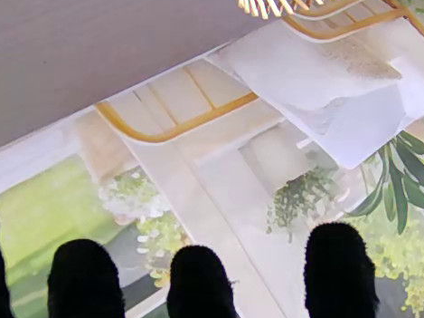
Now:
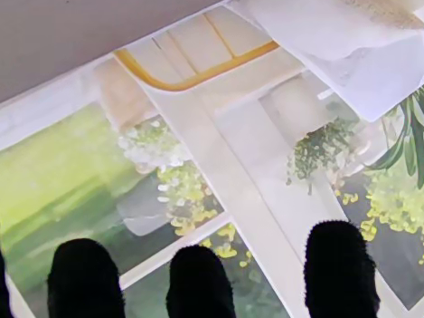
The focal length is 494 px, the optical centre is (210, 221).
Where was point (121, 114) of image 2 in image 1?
[101, 166]
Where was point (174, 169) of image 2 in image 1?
[153, 220]
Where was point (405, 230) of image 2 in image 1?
[387, 276]
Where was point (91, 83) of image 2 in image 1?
[72, 136]
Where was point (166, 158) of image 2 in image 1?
[146, 208]
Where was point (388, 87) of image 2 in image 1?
[366, 134]
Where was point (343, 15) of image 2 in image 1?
[319, 67]
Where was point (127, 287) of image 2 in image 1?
out of view
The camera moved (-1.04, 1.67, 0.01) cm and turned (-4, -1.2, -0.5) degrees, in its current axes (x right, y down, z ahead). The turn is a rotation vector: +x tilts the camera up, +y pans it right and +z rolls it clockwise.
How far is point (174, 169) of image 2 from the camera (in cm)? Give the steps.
In image 1: (153, 220)
Lens distortion: small
Corrected for the turn = (153, 220) rotated by (4, 1.2, 0.5) degrees = (163, 185)
Disparity in y = 185 - 169 = 16 px
Pixels from centre = 185 - 221 = -36 px
Depth = (focal length × move down - pixels from centre × move ahead) / disparity = (494 × 1.67 - (-36) × 0.01) / 16 = (824.98 - (-0.36)) / 16 = 825.34 / 16 = 51.6 cm
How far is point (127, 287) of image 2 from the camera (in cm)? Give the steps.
In image 1: out of view, so can't triangulate
Estimated depth ≈ 48.8 cm
